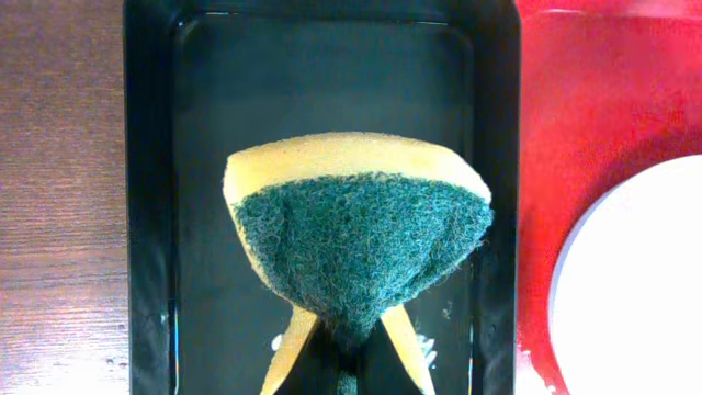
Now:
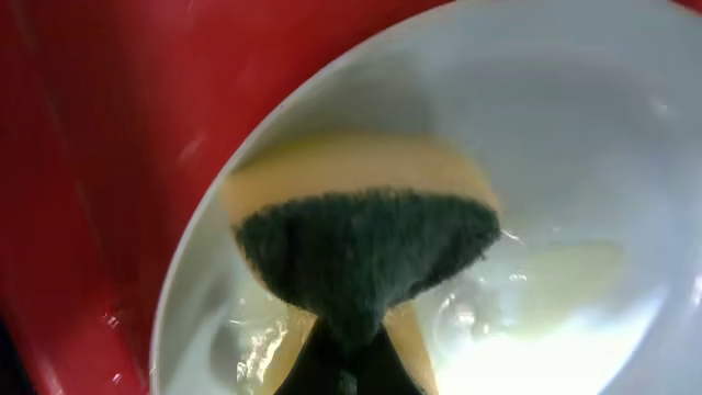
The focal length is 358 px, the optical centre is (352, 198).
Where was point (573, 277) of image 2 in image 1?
out of view
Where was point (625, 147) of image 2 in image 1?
out of view
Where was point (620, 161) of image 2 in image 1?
out of view
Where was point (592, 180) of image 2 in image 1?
out of view
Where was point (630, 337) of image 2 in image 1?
out of view
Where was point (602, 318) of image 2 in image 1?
out of view
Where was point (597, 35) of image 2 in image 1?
out of view
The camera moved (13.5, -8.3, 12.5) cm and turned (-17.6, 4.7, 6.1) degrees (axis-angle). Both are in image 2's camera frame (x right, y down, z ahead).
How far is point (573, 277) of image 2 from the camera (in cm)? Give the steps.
In image 1: out of view, so can't triangulate
Estimated depth ≈ 11.2 cm
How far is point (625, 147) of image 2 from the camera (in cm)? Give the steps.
In image 1: out of view, so can't triangulate
Estimated depth ≈ 9.8 cm
